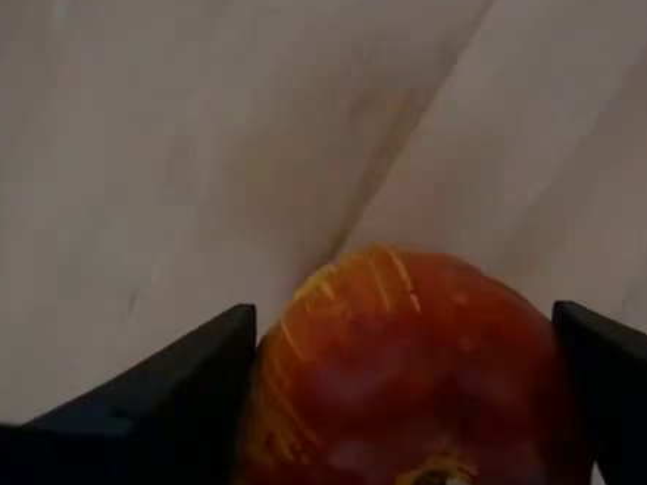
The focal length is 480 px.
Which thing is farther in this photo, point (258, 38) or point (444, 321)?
point (258, 38)

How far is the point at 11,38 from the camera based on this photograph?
0.14 m

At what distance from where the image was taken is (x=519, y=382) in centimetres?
7.5

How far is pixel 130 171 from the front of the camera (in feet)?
0.49

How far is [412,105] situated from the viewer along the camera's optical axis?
0.461ft

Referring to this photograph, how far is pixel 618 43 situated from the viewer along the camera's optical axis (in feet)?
0.44

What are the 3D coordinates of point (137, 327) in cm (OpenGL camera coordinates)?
(-6.2, -2.8, -16.6)

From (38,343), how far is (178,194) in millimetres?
73

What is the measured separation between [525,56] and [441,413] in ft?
0.36

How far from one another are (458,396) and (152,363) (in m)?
0.05

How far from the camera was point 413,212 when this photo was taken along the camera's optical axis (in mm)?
151

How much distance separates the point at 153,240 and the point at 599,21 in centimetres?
15.1

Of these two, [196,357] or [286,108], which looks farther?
[286,108]

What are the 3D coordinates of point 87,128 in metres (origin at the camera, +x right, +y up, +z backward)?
(-0.069, 0.033, -0.145)

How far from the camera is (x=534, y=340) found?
0.08 metres

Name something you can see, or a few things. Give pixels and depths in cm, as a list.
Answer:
- apple (406, 375): 7.3 cm

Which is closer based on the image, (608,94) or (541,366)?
(541,366)

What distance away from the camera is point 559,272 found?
0.16 metres
